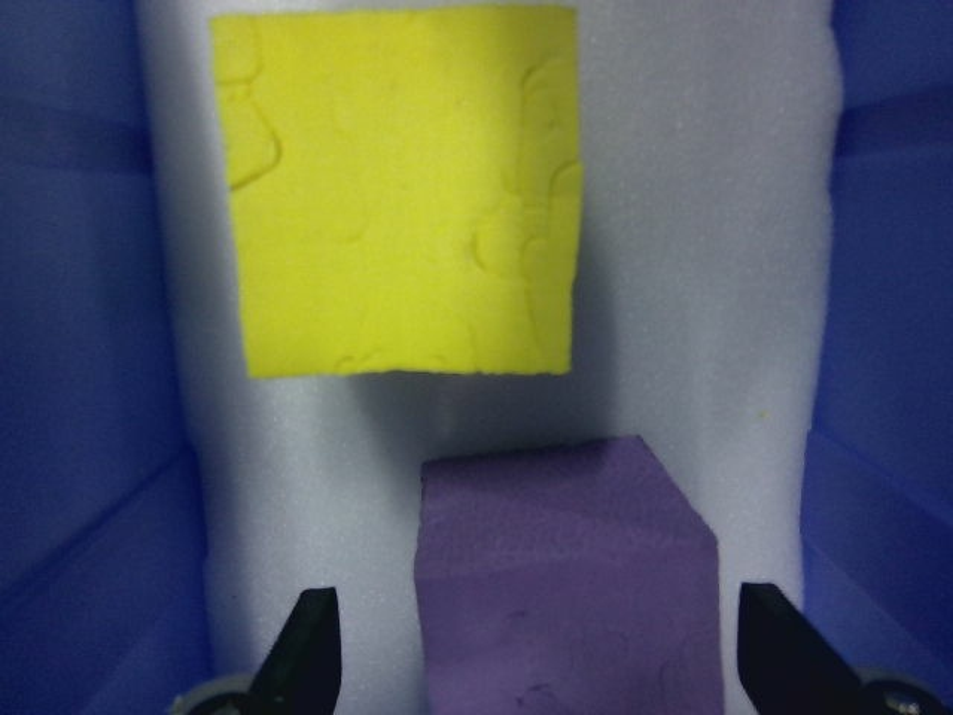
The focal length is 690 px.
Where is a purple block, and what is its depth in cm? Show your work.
Position in the image: (566, 581)
Edges: (416, 585), (718, 574)
Apparent span = √((718 − 416)² + (585 − 574)²) = 302 px
Physical span ≈ 5.8 cm
Distance from the camera = focal length × physical span ÷ apparent span = 690 × 5.8 ÷ 302 = 13.3 cm
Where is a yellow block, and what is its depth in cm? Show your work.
Position in the image: (395, 186)
Edges: (230, 200), (581, 186)
Apparent span = √((581 − 230)² + (200 − 186)²) = 351 px
Physical span ≈ 5.9 cm
Distance from the camera = focal length × physical span ÷ apparent span = 690 × 5.9 ÷ 351 = 11.6 cm
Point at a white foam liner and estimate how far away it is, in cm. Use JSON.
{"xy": [700, 297], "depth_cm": 18.0}
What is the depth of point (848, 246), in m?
0.171
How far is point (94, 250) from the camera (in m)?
0.149
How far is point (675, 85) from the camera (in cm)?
16.9
